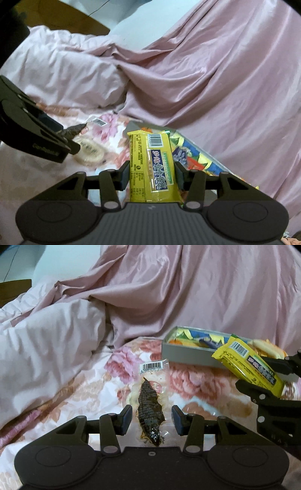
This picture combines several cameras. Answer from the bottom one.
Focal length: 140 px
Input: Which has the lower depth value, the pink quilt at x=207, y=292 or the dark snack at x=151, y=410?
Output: The dark snack
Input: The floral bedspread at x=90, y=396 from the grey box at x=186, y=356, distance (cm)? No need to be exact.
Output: 21 cm
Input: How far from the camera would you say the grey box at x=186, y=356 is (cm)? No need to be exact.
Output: 26 cm
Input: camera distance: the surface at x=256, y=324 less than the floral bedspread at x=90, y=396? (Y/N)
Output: N
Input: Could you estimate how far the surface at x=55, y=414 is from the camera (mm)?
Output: 201 mm
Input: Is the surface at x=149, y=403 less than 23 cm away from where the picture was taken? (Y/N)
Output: Y
